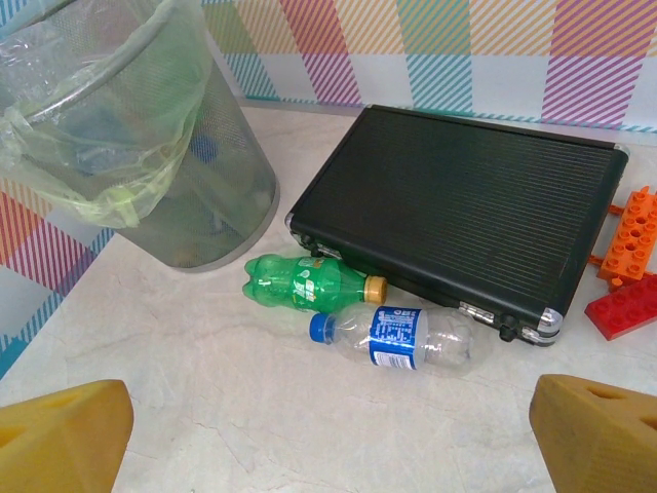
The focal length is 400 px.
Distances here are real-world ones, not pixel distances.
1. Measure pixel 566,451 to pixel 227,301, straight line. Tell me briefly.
About 0.469 m, straight-line.
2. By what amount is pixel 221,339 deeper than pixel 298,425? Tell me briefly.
0.084 m, approximately.
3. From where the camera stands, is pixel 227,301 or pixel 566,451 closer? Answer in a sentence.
It's pixel 566,451.
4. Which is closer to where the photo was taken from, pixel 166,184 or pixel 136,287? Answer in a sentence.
The nearer one is pixel 166,184.
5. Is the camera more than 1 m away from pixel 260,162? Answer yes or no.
no
